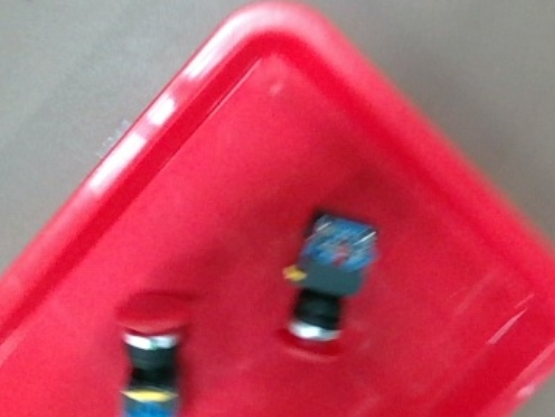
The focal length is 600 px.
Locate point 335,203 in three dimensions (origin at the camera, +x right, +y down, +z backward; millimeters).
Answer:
(32, -3, -337)

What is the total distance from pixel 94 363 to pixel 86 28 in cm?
18.1

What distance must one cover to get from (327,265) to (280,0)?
140 mm

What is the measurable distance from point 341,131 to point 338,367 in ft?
0.461

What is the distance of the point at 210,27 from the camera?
31.4 cm

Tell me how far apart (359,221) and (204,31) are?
0.431ft

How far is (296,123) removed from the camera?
0.326 metres

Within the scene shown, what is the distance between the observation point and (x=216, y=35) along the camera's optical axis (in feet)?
0.948

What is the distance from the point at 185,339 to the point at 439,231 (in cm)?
15.9

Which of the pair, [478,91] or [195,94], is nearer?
[195,94]

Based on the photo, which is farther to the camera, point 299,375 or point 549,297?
point 299,375

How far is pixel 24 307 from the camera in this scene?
1.075ft

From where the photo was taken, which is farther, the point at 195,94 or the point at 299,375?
the point at 299,375

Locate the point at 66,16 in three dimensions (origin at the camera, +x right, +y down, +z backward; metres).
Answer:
(-0.105, -0.095, -0.308)

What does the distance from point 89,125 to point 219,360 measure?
14.9 centimetres

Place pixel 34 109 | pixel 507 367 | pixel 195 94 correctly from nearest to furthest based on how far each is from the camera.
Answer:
pixel 195 94, pixel 34 109, pixel 507 367

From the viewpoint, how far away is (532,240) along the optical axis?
32.1 cm

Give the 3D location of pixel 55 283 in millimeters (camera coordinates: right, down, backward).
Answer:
(-120, 41, -330)

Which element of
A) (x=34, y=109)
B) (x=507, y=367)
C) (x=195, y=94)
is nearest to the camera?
(x=195, y=94)

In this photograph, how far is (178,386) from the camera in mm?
351

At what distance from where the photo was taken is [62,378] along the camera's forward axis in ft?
1.129

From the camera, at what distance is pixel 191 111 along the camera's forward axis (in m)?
0.303

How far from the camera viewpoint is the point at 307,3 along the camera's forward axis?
1.037 ft
